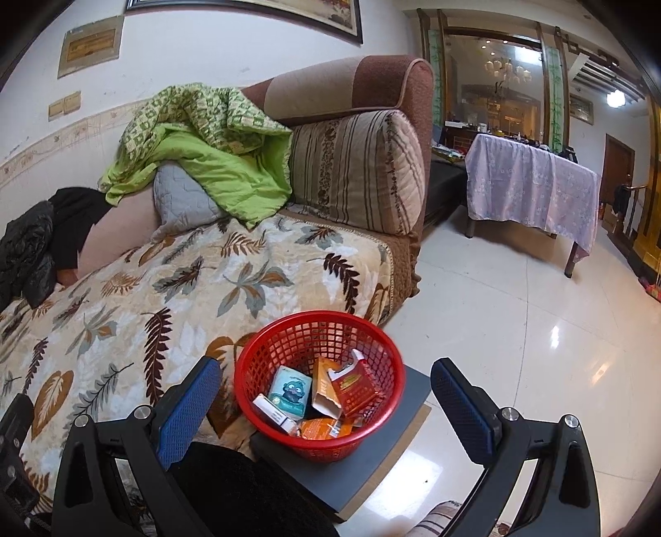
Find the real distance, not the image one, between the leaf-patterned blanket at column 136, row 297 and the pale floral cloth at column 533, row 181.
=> about 200.3cm
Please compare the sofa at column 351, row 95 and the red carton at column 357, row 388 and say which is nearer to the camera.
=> the red carton
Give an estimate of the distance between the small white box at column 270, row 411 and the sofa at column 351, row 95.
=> about 77.9cm
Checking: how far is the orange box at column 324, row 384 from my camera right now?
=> about 34.3cm
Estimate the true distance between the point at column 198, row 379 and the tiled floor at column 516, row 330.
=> about 119.4cm
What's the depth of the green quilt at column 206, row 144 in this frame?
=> about 75.3cm
